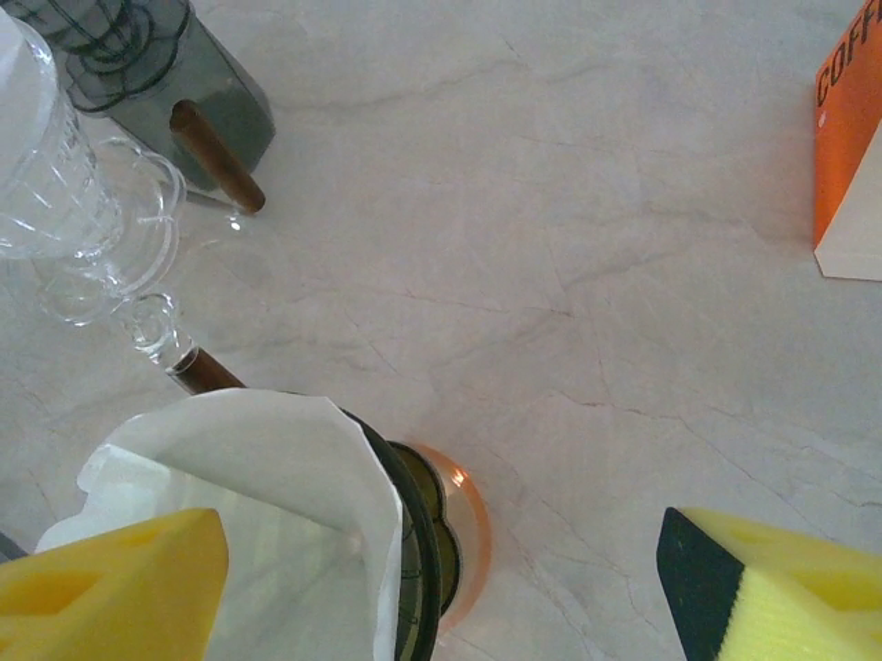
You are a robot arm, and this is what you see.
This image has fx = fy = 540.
distance left right from fingers to the dark-rimmed dripper located at x=430, y=551? Answer in a sentence.
The horizontal offset in the image from the tool tip to the dark-rimmed dripper located at x=430, y=551 is 0.3cm left.
Along the approach axis only, how far from the fingertips to the orange filter box located at x=848, y=138? Answer in a sentence.
The fingertips would draw even with the orange filter box located at x=848, y=138 after a forward move of 21.3cm.
Looking at this frame, how far are the fingertips from the white paper filter located at x=234, y=503? Answer in a sentence.
The gap from the gripper tips to the white paper filter located at x=234, y=503 is around 11.0cm.
Relative to the hand, does the orange filter box located at x=848, y=138 fall on the left or right? Answer in a sentence.
In the photo, the orange filter box located at x=848, y=138 is found to the right of the gripper.
For the hand to aim right at the dark-rimmed dripper located at x=430, y=551, up or down according to its camera? Answer in a sentence.
In the camera picture, the vertical way to aim at the dark-rimmed dripper located at x=430, y=551 is down.
